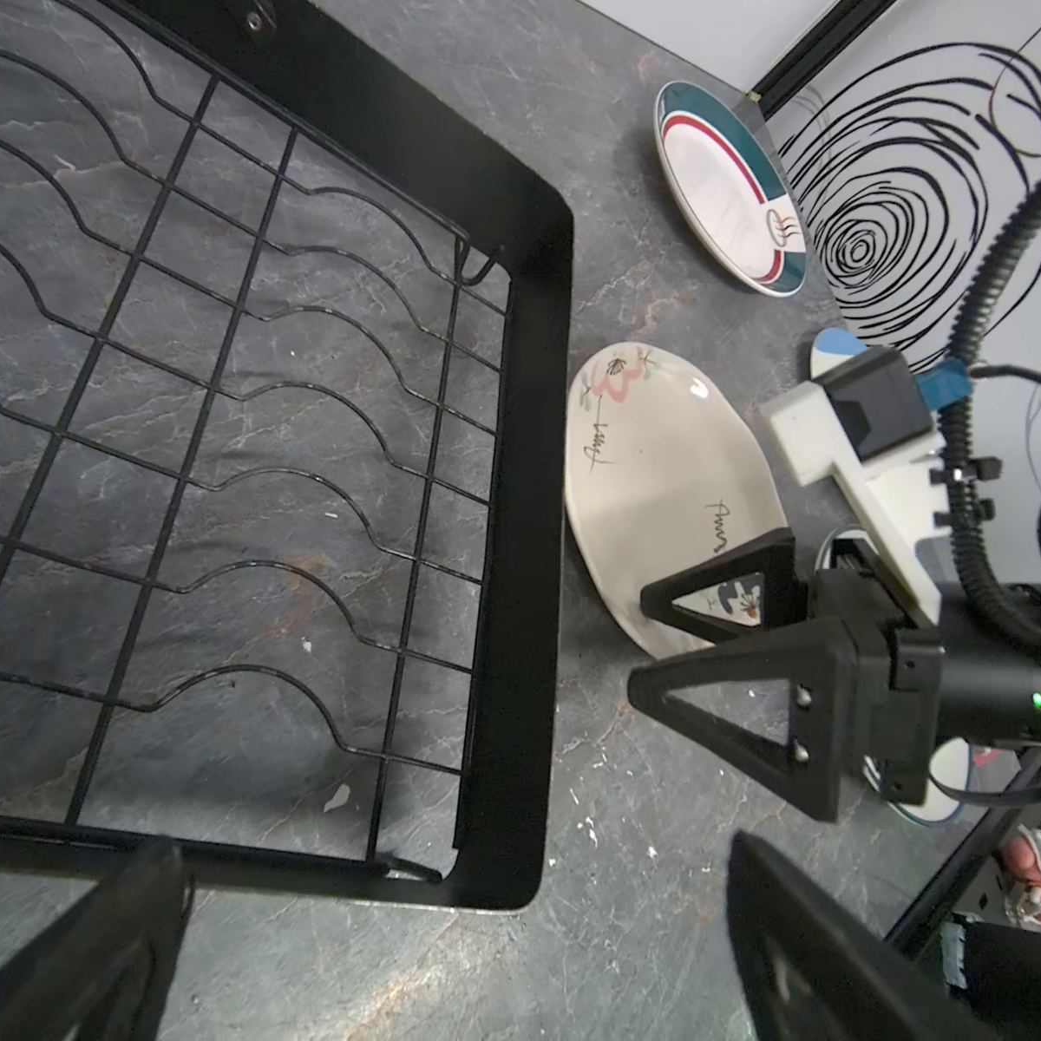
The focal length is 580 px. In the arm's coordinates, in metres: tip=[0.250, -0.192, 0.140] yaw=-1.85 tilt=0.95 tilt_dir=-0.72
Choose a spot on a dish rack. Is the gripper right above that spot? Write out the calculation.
Dish rack: at (102, 297)
Spot straight below the gripper: (252, 815)
Gap right in the picture: about -0.076 m
Gap up in the picture: about 0.164 m
Picture right, in the arm's axes = (cos(yaw), sin(yaw)) = (cos(-1.85), sin(-1.85)) = (-0.276, -0.961)
Picture up, in the arm's axes = (-sin(yaw), cos(yaw)) = (0.961, -0.276)
Move = gap right * picture right + gap up * picture up = -0.076 * (-0.276, -0.961) + 0.164 * (0.961, -0.276) = (0.179, 0.028) m
Target = tip + move = (0.250, -0.192) + (0.179, 0.028) = (0.429, -0.164) m
Distance to move = sqrt(0.179^2 + 0.028^2) = 0.181 m
Lined up (within 0.02 m)? 0.181 >= 0.02, so no
